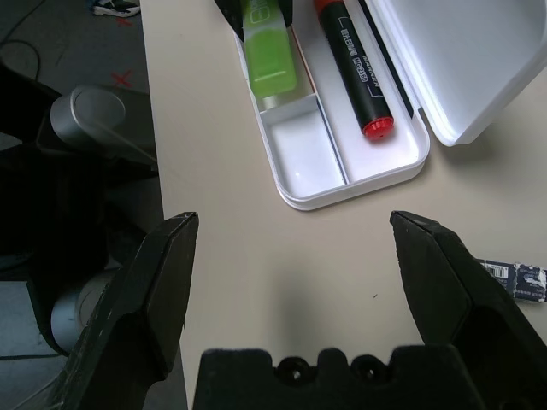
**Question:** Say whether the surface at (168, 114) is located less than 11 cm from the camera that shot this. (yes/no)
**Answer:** no

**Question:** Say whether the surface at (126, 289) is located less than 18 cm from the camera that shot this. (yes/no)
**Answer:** yes

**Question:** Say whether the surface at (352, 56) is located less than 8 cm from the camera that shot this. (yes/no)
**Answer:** no

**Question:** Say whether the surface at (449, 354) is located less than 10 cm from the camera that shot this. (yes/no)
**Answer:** yes

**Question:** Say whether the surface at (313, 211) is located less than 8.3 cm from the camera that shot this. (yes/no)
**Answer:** no

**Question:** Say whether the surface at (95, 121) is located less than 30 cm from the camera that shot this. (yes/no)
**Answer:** no

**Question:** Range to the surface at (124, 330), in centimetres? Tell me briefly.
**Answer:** 7.3 cm from the camera.

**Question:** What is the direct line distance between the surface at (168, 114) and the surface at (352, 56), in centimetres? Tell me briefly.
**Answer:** Roughly 12.6 cm in a straight line.

